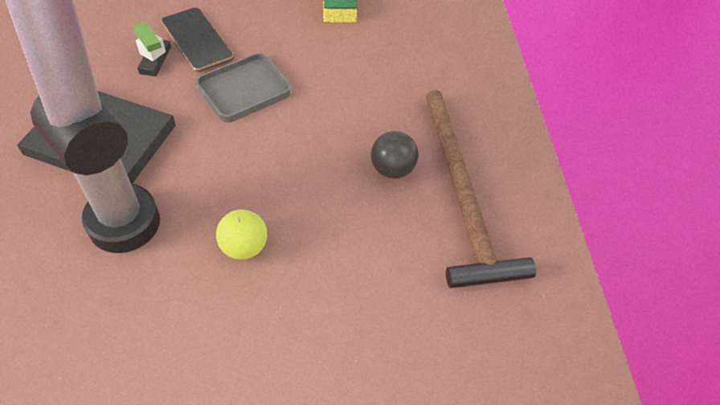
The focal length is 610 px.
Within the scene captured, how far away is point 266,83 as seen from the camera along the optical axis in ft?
3.163

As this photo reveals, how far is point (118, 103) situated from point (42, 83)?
13.02 inches

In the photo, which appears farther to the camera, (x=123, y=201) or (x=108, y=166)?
(x=123, y=201)

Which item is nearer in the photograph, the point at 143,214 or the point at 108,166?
the point at 108,166

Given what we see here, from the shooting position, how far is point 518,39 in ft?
6.805

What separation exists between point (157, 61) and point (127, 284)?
1.268 feet

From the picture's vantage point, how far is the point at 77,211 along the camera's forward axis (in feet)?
2.660

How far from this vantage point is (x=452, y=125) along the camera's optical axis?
0.909 meters

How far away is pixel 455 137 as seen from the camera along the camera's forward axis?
89.2 cm

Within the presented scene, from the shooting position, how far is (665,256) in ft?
5.248

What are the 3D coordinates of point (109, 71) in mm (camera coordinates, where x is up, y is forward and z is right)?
(206, 964, -394)

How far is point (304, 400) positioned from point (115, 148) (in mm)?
343

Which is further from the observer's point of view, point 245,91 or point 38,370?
point 245,91

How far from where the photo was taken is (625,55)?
2058mm

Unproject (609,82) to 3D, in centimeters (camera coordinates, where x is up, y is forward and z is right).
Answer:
(38.8, 197.6, 80.5)

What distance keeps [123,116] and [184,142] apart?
0.308ft

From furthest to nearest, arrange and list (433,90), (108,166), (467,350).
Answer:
(433,90) → (467,350) → (108,166)

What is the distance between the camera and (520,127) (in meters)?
0.943

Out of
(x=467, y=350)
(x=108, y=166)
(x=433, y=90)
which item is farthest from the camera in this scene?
(x=433, y=90)

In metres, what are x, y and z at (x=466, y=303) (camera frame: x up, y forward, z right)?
(-0.126, 0.764, 0.133)

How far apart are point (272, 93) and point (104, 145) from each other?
0.356m

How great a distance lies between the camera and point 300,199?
0.842m

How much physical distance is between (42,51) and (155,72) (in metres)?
0.422
